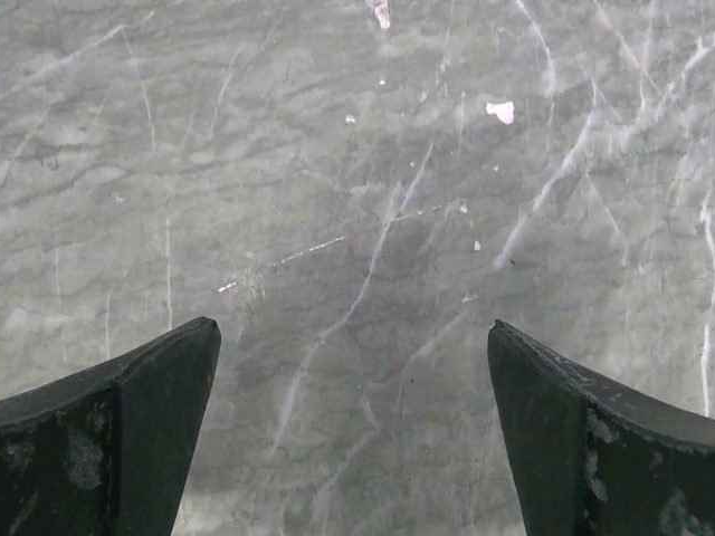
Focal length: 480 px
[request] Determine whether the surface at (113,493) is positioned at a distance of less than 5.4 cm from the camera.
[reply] nope
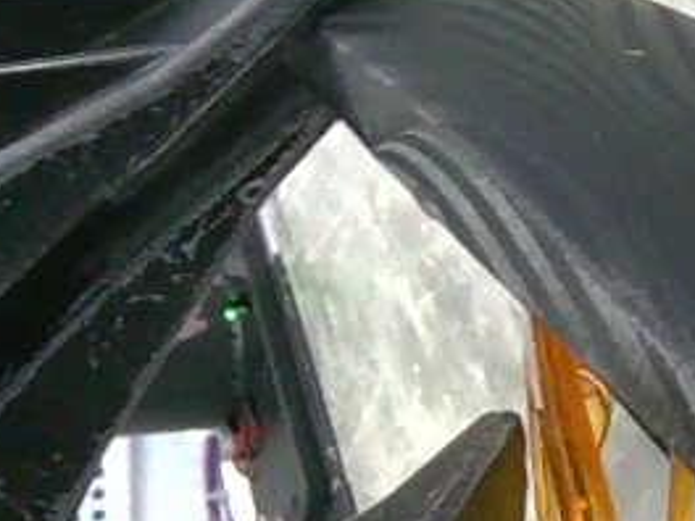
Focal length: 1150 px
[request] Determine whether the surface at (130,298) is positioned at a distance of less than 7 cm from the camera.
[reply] nope
